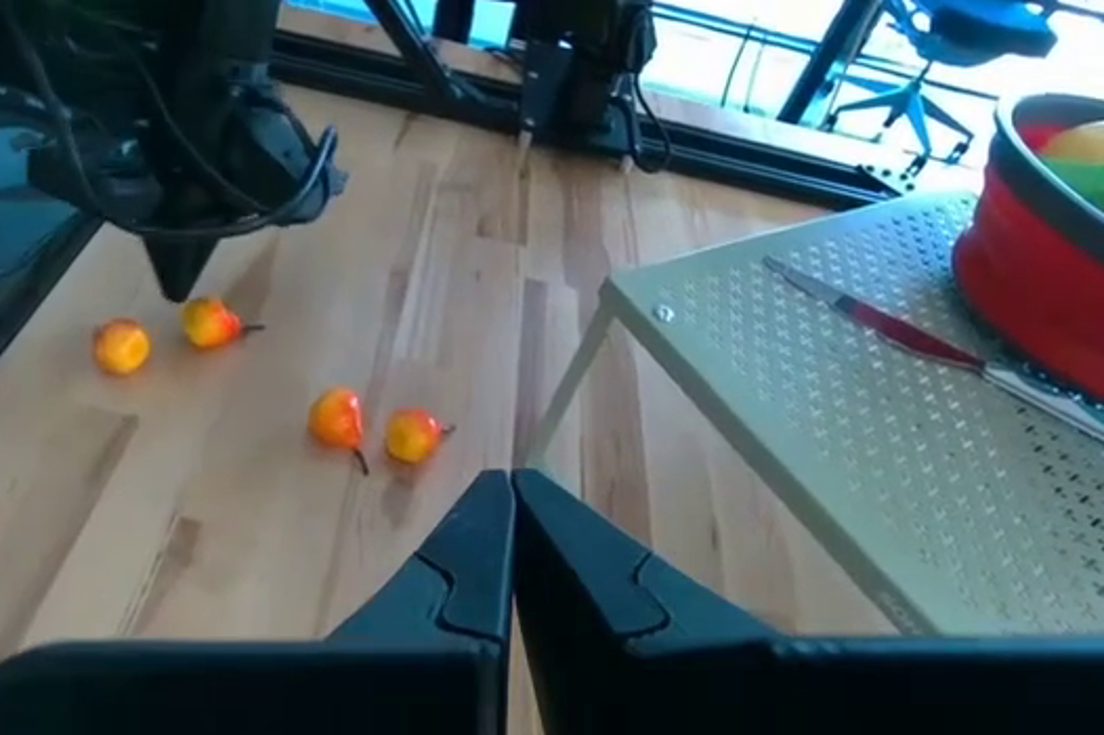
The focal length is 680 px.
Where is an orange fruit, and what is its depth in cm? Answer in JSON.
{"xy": [120, 345], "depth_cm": 39.7}
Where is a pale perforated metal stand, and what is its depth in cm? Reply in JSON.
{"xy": [947, 488], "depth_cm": 26.6}
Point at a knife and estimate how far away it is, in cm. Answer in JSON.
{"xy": [909, 337], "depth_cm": 32.3}
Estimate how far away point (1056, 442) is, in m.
0.296
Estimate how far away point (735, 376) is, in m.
0.284
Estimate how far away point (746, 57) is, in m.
2.992
